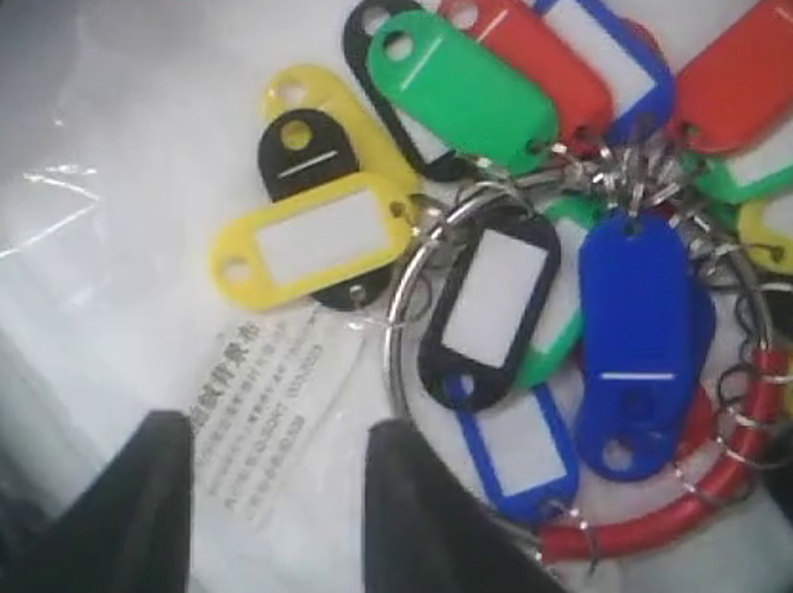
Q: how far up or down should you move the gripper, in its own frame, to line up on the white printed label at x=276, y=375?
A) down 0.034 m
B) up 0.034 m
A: A
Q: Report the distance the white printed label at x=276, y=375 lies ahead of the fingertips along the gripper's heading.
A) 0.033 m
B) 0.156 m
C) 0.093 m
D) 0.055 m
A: C
